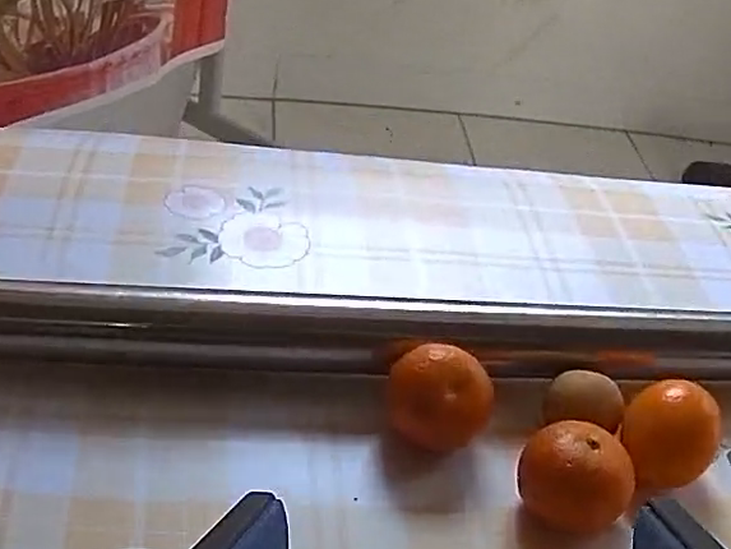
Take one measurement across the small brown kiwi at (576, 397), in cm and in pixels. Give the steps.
Real span ~ 2.7 cm
Edges: (546, 394), (625, 403)
Span in pixels = sqrt((625 - 546)**2 + (403 - 394)**2) = 80 px
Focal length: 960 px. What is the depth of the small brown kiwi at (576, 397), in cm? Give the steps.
Depth = focal length * real span / span in pixels = 960 * 2.7 / 80 = 32.4 cm
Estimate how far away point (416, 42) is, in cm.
143.2
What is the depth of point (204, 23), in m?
1.132
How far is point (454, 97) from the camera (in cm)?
150.7
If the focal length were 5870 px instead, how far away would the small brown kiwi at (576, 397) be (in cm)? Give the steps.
Depth = focal length * real span / span in pixels = 5870 * 2.7 / 80 = 198.1 cm
